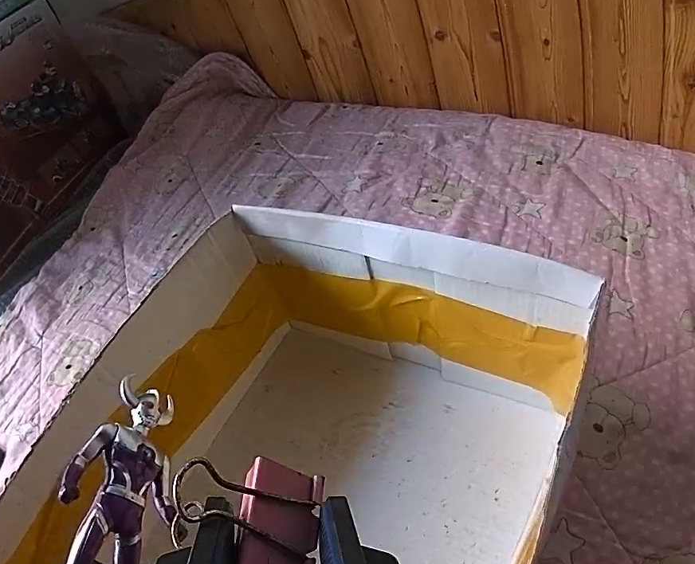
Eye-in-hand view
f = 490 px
**Question:** Compute the depth of the pink binder clip located at <274, 522> in camera coordinates. Use m. Just the number.
**Answer:** 0.107

**Question:** Need to know if the spot at pixel <98, 38> is further from the camera than the spot at pixel <461, 547>. Reply YES or NO.
**Answer:** YES

**Question:** The spot at pixel <480, 481> — depth (m)? Just the number.
**Answer:** 0.267

**Question:** how about the spot at pixel <547, 280>, is it farther than 0.28 meters from the camera
Reply YES or NO.
**Answer:** NO

